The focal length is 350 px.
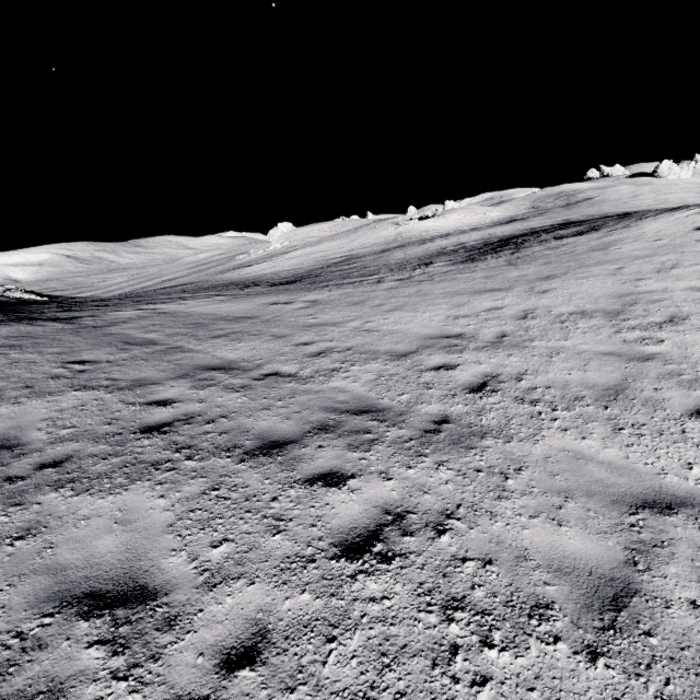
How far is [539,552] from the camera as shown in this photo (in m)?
3.50

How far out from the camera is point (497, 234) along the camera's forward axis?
2875 centimetres

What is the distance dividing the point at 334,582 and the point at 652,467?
4365 millimetres

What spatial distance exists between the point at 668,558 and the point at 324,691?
3430 millimetres

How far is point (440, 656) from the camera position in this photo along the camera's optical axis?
269cm

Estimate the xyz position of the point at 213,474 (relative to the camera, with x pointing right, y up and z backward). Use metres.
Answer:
(-1.82, -1.66, -4.67)

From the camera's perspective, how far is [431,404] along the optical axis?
21.1 feet

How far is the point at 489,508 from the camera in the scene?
13.3ft

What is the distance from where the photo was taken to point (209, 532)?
379cm

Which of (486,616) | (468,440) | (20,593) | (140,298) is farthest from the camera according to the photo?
(140,298)

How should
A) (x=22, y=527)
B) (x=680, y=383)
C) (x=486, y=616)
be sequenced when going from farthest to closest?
(x=680, y=383), (x=22, y=527), (x=486, y=616)

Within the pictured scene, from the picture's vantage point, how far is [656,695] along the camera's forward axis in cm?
244

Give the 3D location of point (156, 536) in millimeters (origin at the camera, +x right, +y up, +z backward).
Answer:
(-2065, -1995, -3744)

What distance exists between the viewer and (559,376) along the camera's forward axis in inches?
268

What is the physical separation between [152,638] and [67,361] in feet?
28.7

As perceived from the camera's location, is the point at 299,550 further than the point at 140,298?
No

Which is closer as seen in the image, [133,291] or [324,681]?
[324,681]

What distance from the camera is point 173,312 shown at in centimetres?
1653

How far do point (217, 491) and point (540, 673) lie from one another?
3.59 m

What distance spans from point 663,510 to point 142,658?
5.32m

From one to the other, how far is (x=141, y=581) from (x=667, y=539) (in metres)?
5.23

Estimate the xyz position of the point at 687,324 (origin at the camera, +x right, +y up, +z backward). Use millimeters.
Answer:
(7709, 587, -7996)

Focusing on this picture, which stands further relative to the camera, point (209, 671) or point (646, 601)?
point (646, 601)
